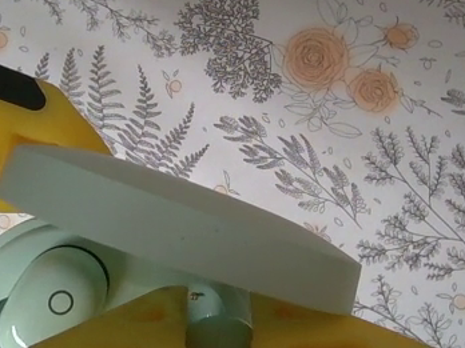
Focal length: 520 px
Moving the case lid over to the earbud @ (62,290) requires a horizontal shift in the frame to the left.
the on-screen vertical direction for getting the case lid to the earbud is down
